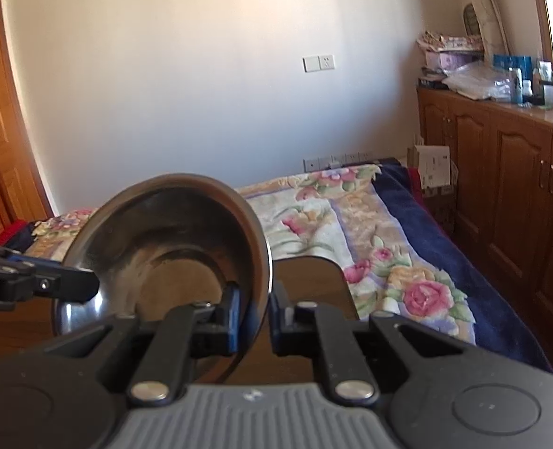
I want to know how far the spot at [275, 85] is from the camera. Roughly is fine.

1.8 meters

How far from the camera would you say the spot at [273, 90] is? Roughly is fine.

1.8 meters

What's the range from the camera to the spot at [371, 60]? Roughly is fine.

1.8 meters

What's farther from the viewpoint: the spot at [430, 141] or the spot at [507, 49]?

The spot at [430, 141]

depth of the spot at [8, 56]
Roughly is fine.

1.5 meters

